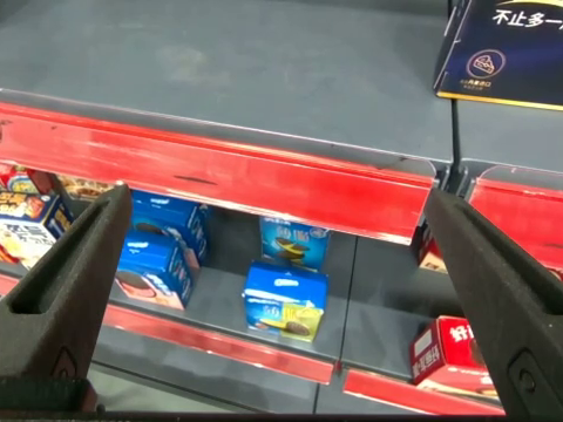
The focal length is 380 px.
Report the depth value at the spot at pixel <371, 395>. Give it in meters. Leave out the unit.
0.591
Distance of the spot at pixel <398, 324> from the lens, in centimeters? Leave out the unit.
59.6
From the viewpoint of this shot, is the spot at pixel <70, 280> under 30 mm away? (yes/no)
No
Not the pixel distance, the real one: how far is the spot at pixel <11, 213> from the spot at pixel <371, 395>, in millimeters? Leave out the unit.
598
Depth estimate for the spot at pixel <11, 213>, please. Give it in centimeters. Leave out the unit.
52.3
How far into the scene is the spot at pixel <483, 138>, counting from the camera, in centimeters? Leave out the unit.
21.5
